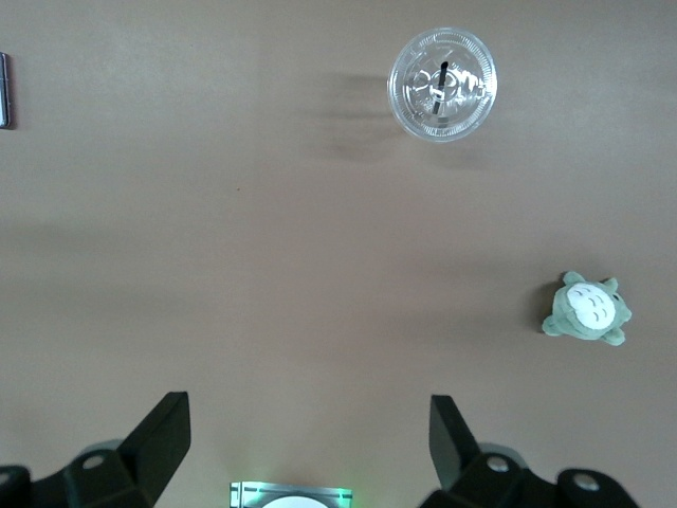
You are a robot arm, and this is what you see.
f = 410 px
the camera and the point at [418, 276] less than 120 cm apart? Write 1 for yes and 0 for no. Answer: 1
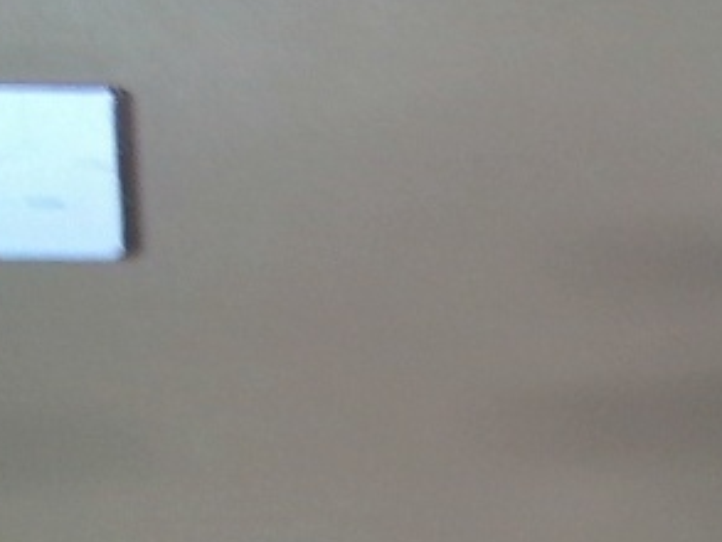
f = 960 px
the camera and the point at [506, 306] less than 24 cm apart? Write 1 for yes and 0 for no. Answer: 0
